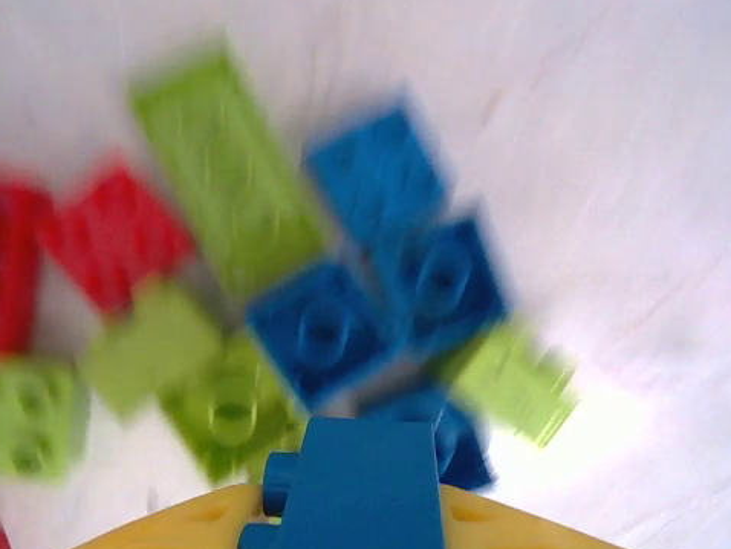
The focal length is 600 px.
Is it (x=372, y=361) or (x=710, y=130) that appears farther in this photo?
(x=710, y=130)

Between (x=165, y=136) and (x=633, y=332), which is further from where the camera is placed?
(x=633, y=332)

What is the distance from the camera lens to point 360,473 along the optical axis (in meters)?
0.078

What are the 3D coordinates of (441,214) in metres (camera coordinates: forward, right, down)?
(0.186, 0.023, -0.018)

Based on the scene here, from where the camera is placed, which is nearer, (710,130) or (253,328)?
(253,328)

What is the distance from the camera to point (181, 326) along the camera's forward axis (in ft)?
0.480

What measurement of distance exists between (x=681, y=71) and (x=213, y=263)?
15.9 cm

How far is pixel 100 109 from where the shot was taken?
17.2 centimetres

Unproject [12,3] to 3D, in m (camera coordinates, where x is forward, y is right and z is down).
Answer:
(0.168, -0.101, -0.078)

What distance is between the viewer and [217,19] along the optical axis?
17.6cm

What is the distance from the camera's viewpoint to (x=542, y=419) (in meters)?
0.167

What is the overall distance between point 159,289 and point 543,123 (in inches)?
4.96

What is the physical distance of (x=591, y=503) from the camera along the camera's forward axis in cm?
19.7

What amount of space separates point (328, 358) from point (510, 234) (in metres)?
0.071

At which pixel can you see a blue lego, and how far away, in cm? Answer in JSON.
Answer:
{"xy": [361, 536], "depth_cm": 6.7}

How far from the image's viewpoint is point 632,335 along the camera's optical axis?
0.648 feet

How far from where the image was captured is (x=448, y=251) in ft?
0.544

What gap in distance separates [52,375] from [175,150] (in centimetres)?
6.9
